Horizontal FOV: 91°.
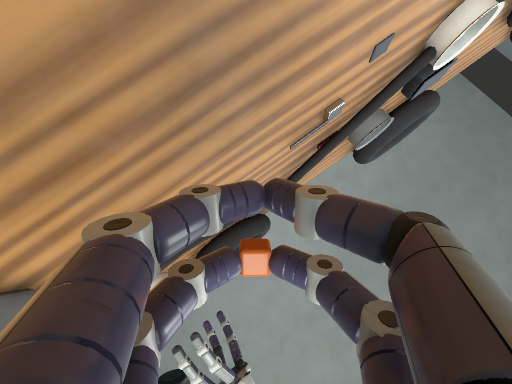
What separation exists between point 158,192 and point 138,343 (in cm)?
29.4

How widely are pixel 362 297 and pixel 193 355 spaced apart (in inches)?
242.65

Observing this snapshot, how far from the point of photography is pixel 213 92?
0.282m

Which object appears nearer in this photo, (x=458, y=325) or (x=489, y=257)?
(x=458, y=325)

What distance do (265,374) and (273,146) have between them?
18.781 feet

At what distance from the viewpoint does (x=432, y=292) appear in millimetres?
71

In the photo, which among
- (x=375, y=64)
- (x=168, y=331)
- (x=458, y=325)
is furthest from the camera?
(x=375, y=64)

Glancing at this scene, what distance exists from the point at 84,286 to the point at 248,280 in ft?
18.367

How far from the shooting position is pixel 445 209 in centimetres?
512.6

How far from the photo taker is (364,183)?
5.462 metres

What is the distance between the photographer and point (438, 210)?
514.0cm

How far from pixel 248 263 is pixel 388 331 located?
0.105 m

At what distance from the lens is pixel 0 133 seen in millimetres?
184

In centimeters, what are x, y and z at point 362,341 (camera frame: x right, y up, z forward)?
(5.7, -8.0, 13.5)

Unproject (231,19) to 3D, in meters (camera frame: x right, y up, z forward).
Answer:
(-0.021, 0.150, 0.220)

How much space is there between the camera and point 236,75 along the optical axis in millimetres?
282

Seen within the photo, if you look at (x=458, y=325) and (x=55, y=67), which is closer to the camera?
(x=458, y=325)

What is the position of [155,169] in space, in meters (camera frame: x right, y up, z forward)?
(-0.134, 0.030, 0.336)

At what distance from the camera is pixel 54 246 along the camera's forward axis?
0.342 metres

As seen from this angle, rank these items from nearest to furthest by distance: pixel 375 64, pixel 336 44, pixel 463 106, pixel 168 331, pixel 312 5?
pixel 168 331, pixel 312 5, pixel 336 44, pixel 375 64, pixel 463 106

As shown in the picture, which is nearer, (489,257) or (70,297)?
(70,297)

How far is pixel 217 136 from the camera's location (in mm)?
361

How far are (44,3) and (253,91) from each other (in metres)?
0.218
